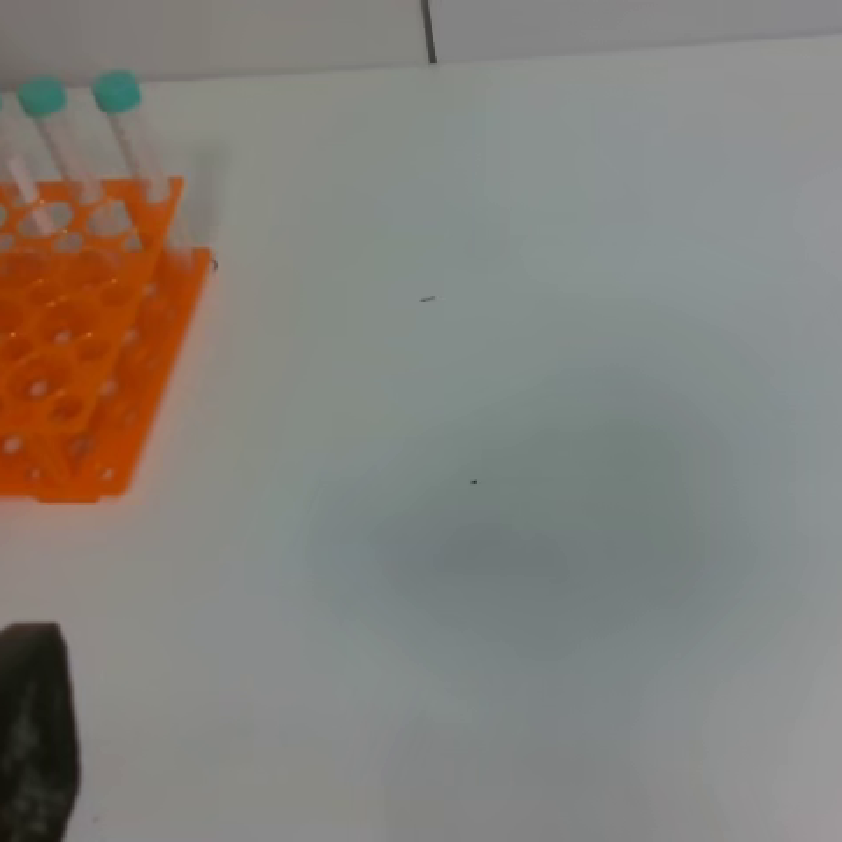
[request] pointing at the teal-green cap at (114,88): required horizontal and vertical move
Measure in cm.
[reply] 15.3 left, 3.1 up
[request] If the gripper moves 65 centimetres in the direction it points, is it still short of the teal-green cap at (114,88), or not? Answer yes or no.
[reply] No.
